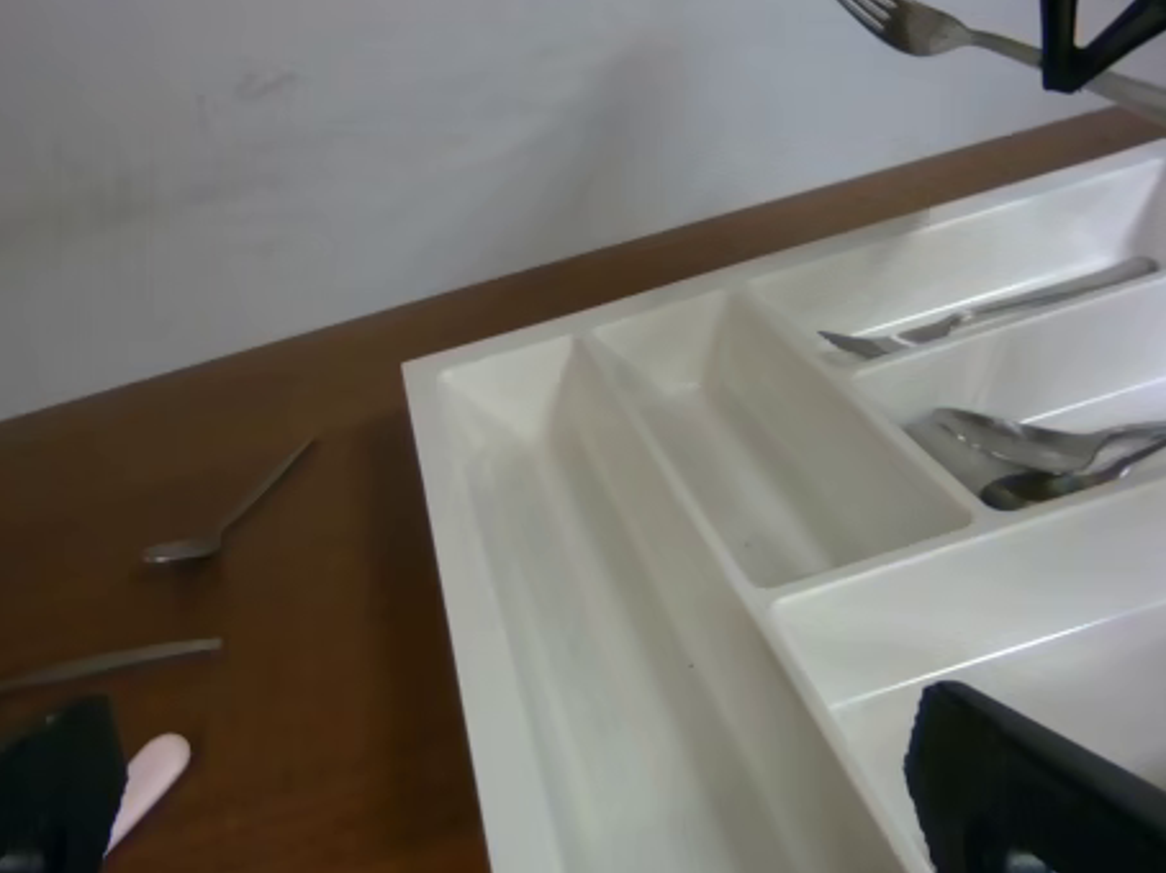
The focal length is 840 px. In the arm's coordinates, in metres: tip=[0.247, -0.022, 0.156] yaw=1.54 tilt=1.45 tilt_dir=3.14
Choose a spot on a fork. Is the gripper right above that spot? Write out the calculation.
Fork: pixel (931, 24)
Spot straight below the gripper: below the picture
Offset right in the picture ≈ 0.186 m
Offset up in the picture ≈ 0.355 m
Picture right, in the arm's axes = (cos(yaw), sin(yaw)) = (cos(1.54), sin(1.54)) = (0.031, 1.000)
Picture up, in the arm's axes = (-sin(yaw), cos(yaw)) = (-1.000, 0.031)
Move = offset right × picture right + offset up × picture up = 0.186 × (0.031, 1.000) + 0.355 × (-1.000, 0.031) = (-0.349, 0.197) m
Goal = tip + move = (0.247, -0.022) + (-0.349, 0.197) = (-0.102, 0.175) m
Length of the move = √((-0.349)² + 0.197²) = 0.401 m
Lined up (within 0.02 m)? 0.401 ≥ 0.02, so no
